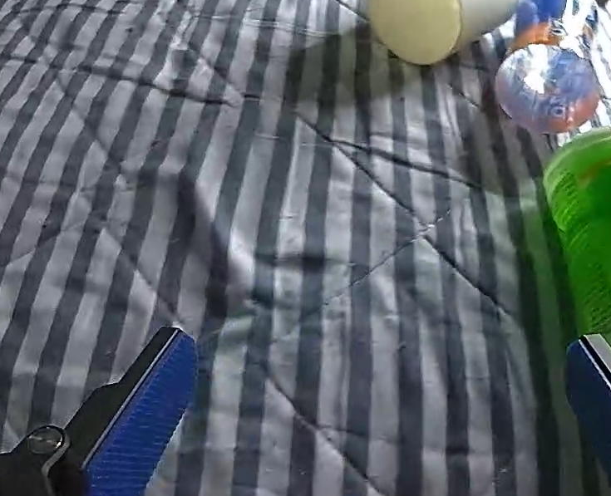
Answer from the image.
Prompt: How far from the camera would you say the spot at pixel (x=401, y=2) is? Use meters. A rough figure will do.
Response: 0.29m

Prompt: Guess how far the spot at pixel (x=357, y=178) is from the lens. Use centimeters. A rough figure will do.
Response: 25cm

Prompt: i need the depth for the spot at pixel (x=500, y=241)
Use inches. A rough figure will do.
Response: 10in

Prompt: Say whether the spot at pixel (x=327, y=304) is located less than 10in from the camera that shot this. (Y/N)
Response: Y

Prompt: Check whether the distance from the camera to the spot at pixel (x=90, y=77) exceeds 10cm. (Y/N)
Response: Y

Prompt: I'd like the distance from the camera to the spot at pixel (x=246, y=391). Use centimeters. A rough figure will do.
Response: 20cm

